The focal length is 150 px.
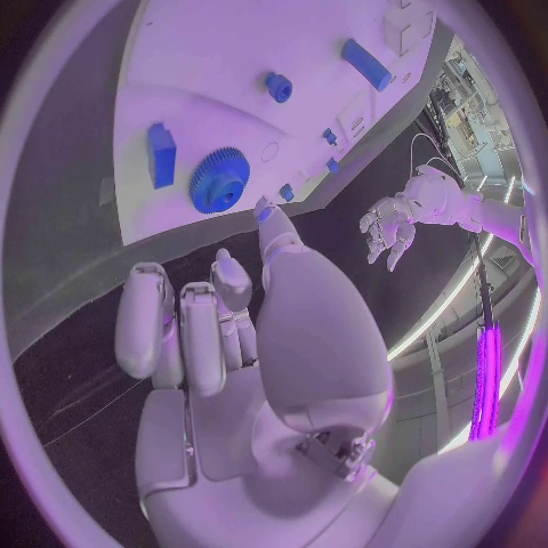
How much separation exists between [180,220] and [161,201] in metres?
0.04

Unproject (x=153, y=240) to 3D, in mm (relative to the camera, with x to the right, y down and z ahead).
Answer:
(-129, -30, 143)

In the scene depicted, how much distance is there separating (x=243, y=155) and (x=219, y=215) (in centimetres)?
8.6

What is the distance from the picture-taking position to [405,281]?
896mm

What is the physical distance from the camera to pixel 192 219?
163mm

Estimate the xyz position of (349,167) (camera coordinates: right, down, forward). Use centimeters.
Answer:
(26.3, -27.5, 41.2)

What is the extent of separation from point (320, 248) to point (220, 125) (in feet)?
3.36

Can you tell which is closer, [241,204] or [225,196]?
[225,196]

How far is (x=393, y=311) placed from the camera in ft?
3.22

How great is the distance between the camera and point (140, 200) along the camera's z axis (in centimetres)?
9.2

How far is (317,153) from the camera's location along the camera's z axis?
219 millimetres

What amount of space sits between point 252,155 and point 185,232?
0.11 metres

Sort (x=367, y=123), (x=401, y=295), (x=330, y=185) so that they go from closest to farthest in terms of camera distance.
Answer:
(x=367, y=123) → (x=330, y=185) → (x=401, y=295)

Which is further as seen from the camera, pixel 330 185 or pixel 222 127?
pixel 330 185

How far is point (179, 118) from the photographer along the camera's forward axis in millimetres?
66

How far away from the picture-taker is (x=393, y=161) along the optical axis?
53.0 cm

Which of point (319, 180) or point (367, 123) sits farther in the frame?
point (319, 180)

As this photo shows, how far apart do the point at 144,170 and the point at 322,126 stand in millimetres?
202

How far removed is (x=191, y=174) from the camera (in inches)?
4.34

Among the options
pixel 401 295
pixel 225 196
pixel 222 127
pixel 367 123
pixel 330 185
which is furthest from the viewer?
pixel 401 295

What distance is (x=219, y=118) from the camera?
8.4 centimetres

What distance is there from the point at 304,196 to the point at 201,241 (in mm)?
278

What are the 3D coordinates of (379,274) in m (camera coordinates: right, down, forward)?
(0.813, 0.006, 0.956)
